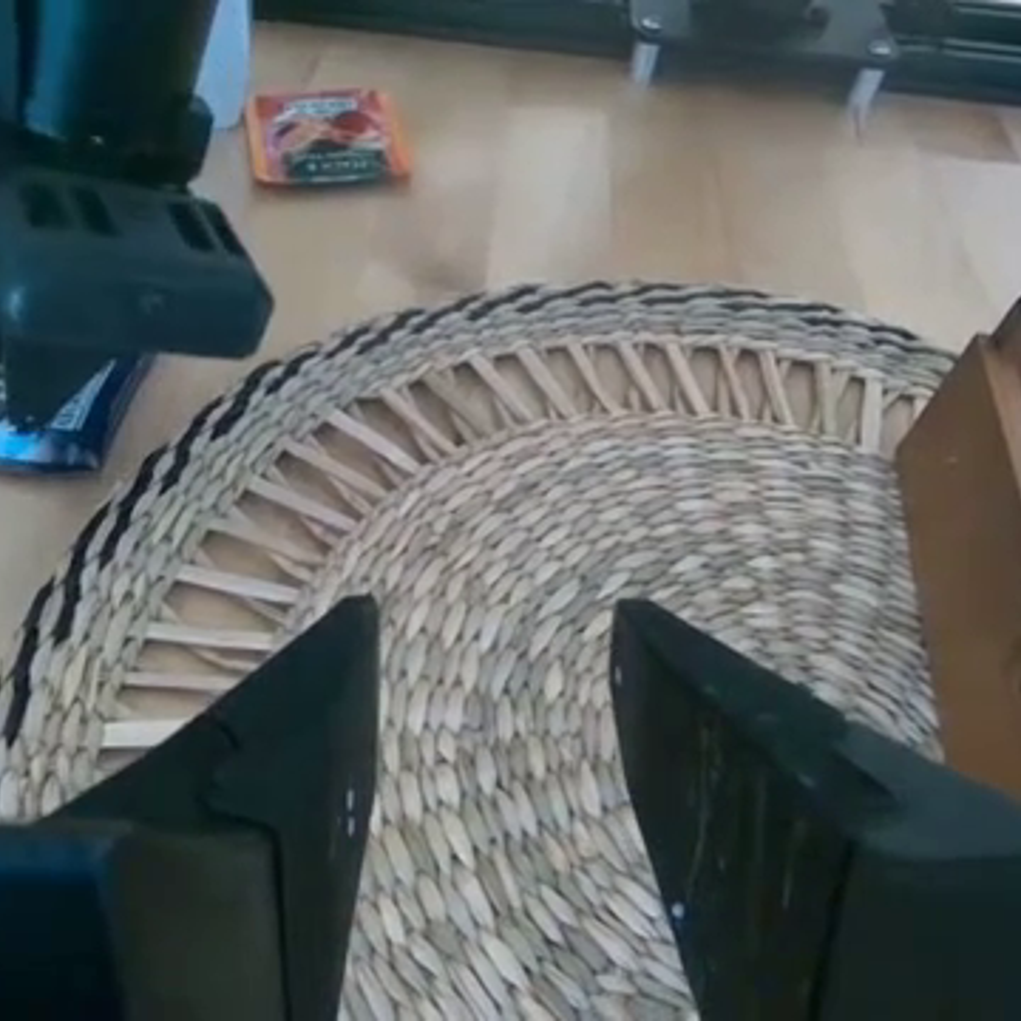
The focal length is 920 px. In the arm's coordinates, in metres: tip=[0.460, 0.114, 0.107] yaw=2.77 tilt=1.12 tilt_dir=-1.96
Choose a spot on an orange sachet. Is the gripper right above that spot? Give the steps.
Orange sachet: pixel (330, 140)
Where the gripper would land: (448, 959)
Offset right in the image ≈ -0.045 m
Offset up in the image ≈ 0.316 m
Image right, in the arm's axes = (cos(yaw), sin(yaw)) = (cos(2.77), sin(2.77)) = (-0.932, 0.363)
Image up, in the arm's axes = (-sin(yaw), cos(yaw)) = (-0.363, -0.932)
Move = offset right · image right + offset up · image up = -0.045 · (-0.932, 0.363) + 0.316 · (-0.363, -0.932) = (-0.073, -0.311) m
Goal = tip + move = (0.460, 0.114) + (-0.073, -0.311) = (0.387, -0.197) m
Distance to move = √((-0.073)² + (-0.311)²) = 0.319 m
Lined up (within 0.02 m)? 0.319 ≥ 0.02, so no
